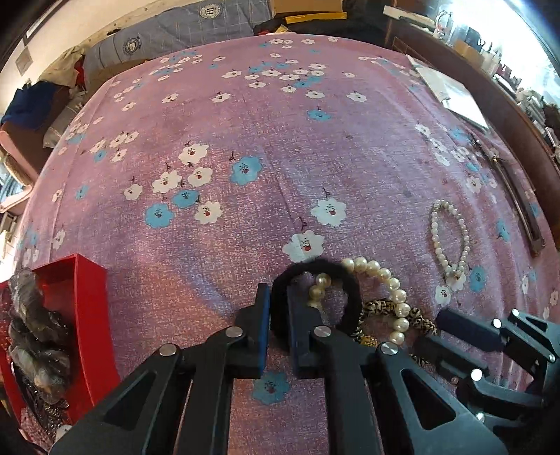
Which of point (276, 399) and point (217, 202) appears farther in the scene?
point (217, 202)

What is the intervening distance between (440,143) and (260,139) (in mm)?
216

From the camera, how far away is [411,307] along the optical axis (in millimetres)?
121

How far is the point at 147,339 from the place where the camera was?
4.37 inches

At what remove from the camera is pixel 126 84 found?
26.7cm

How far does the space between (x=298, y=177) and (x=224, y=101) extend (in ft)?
0.466

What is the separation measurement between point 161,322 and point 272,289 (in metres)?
0.077

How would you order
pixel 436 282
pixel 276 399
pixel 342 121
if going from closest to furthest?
1. pixel 276 399
2. pixel 436 282
3. pixel 342 121

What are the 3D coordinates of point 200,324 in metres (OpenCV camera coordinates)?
(-0.048, 0.056, 0.118)

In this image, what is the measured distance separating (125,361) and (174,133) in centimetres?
21.2

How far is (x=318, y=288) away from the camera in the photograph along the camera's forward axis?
126 mm

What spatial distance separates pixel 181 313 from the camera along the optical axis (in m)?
0.120

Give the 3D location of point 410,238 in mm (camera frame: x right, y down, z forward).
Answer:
(99, 4, 142)

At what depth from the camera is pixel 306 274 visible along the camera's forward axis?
132mm

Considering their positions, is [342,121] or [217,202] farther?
[342,121]

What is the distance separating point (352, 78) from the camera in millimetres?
240

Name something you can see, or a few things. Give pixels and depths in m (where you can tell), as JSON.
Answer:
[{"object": "black hair tie", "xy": [344, 280]}, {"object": "small-pearl bracelet", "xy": [449, 238]}, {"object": "pink flowered cloth", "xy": [265, 133], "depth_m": 0.183}, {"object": "red box", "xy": [81, 315]}, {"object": "leopard-print scrunchie", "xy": [420, 320], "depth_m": 0.113}, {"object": "large-pearl bracelet", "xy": [396, 294]}]

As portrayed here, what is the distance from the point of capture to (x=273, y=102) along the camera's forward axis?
20.5 cm
